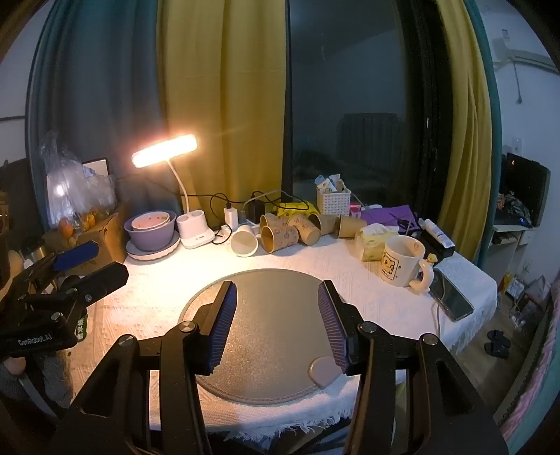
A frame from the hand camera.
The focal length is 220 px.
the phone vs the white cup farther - The white cup
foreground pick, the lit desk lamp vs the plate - The lit desk lamp
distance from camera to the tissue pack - 19.5 in
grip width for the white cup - 2.8 in
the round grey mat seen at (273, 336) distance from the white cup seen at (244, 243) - 11.1 in
